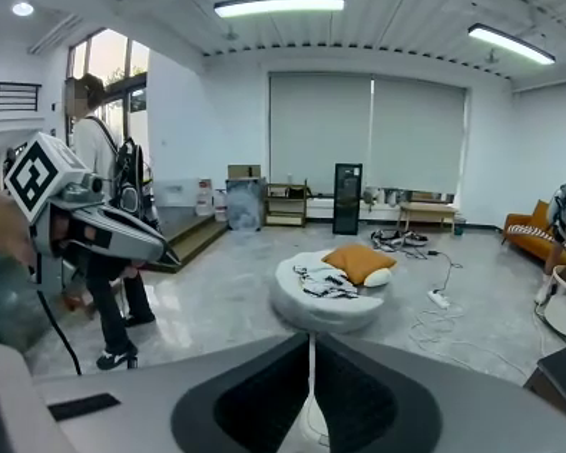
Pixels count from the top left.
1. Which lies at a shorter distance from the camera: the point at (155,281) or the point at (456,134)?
point at (155,281)
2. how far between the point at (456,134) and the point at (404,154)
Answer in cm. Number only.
109
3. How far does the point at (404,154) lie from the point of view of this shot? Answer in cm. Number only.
330
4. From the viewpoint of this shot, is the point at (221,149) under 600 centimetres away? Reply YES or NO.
YES
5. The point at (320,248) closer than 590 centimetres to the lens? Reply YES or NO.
YES
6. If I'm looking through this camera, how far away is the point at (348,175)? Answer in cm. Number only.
290
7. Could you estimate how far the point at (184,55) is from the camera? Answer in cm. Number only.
275
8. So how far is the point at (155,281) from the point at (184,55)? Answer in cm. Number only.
323
